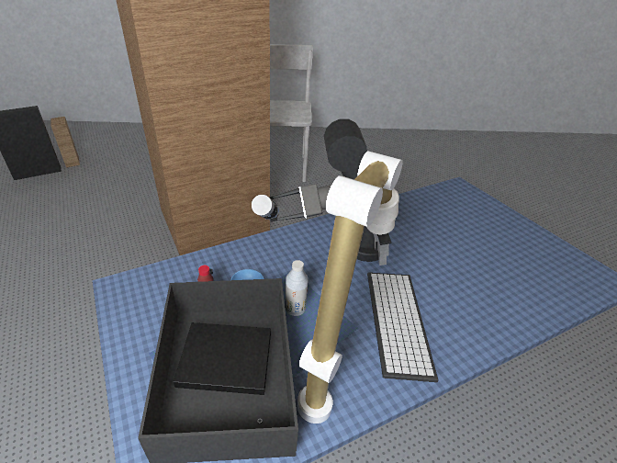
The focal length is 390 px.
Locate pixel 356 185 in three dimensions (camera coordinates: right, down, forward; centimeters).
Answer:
(7.0, -6.7, 57.2)

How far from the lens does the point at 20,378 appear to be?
151.4 cm

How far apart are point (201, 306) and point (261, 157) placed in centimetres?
116.0

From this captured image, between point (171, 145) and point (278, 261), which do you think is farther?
point (171, 145)

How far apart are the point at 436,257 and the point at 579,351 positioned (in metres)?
1.044

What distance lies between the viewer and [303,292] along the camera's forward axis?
1.046 meters

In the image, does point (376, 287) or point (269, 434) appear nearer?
point (269, 434)

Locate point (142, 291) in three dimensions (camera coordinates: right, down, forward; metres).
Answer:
(-0.500, 0.182, 1.124)

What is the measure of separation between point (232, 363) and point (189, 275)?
373mm

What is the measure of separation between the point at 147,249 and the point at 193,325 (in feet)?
4.456

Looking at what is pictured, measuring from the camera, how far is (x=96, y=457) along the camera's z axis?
1.318 meters

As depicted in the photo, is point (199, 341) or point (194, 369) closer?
point (194, 369)

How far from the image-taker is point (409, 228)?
1.456 metres

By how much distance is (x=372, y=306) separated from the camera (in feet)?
3.739

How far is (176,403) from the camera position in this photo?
2.837 feet

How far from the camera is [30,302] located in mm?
1826

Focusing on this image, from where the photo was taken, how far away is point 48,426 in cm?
138.0
